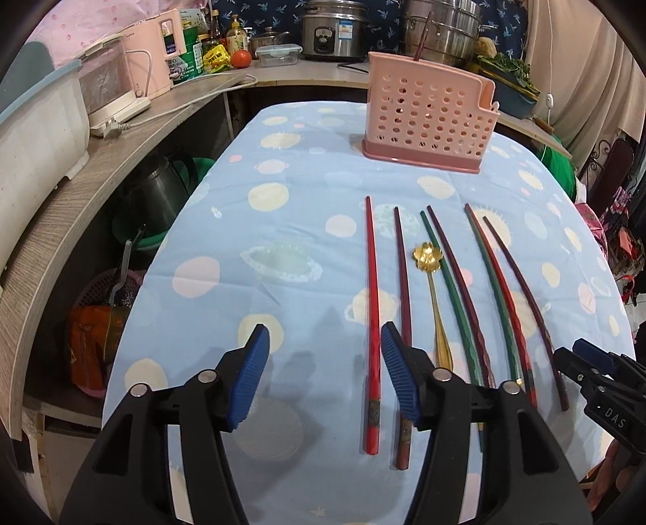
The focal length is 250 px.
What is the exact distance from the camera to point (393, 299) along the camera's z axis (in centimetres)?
19.2

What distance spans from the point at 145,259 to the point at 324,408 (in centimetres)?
55.0

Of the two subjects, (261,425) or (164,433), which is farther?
(261,425)

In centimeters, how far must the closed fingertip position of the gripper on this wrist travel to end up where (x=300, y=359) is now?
4.9

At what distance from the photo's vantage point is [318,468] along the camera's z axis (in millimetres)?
118

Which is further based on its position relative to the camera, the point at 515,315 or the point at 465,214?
the point at 465,214

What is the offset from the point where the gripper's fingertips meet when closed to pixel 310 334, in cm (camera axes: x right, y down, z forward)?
(-0.9, 1.8, 4.4)

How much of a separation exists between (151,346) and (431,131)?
0.385 metres

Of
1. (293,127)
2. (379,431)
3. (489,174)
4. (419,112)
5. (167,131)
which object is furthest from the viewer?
(293,127)

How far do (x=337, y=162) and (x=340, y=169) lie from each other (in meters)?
0.017

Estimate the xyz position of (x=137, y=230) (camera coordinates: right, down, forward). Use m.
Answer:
(-0.382, -0.064, 0.402)

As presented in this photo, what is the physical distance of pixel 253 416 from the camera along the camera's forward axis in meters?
0.138

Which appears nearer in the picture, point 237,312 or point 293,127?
point 237,312

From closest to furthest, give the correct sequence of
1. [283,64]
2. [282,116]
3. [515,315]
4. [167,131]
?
[515,315] → [167,131] → [282,116] → [283,64]

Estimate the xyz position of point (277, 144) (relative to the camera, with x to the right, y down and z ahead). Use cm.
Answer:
(-6.9, -17.5, 33.8)

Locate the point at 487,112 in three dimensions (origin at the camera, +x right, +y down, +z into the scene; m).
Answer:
(0.215, -0.196, 0.230)

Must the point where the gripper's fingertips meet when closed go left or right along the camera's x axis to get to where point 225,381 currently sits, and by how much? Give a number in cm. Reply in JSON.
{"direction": "left", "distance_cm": 3.4}

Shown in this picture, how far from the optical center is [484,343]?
0.163 m

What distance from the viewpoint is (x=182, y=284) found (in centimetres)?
19.6

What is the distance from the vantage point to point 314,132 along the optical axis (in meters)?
0.365

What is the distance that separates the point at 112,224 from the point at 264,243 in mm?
532

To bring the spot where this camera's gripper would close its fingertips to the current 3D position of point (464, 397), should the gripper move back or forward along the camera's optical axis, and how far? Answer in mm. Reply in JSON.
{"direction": "back", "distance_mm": 73}

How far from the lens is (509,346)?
0.523 feet

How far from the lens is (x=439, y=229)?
9.28 inches

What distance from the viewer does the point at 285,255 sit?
0.708ft

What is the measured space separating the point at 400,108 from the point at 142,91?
60.6cm

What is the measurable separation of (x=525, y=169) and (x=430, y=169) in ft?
0.865
